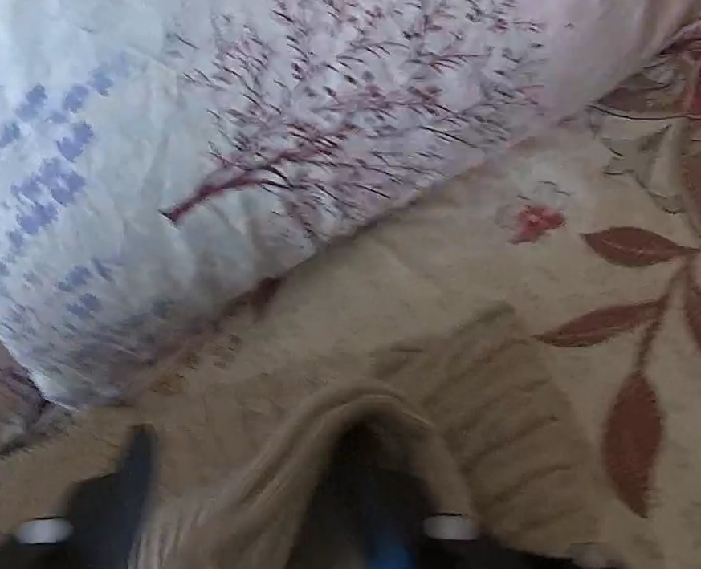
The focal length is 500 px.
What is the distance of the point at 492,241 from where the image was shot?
17.0 centimetres

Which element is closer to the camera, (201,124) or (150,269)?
(201,124)

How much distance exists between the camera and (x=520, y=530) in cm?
10.3

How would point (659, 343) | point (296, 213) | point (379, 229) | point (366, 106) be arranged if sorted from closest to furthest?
point (659, 343), point (366, 106), point (296, 213), point (379, 229)

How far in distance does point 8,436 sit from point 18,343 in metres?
0.102

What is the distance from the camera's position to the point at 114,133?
142mm

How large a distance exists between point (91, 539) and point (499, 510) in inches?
3.55

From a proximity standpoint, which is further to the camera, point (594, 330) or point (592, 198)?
point (592, 198)

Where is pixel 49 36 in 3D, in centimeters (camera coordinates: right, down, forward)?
(-9.5, -8.6, 12.6)

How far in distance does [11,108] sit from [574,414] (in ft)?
0.678

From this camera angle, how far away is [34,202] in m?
0.155

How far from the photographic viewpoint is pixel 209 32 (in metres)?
0.129

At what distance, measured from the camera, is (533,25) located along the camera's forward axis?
0.430 ft

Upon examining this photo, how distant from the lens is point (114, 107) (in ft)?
0.452

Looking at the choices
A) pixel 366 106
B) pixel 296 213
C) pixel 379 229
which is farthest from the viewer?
pixel 379 229

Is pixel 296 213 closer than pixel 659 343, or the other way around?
pixel 659 343

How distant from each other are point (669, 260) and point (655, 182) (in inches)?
1.20

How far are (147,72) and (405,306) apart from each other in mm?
117

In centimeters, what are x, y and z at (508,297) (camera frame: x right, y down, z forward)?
(5.2, 0.4, 15.6)

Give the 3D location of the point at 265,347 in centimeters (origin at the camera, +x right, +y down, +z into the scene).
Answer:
(-3.5, 2.6, 19.9)

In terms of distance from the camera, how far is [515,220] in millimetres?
170

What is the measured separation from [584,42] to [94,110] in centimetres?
16.4

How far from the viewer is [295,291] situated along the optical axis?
0.679 ft
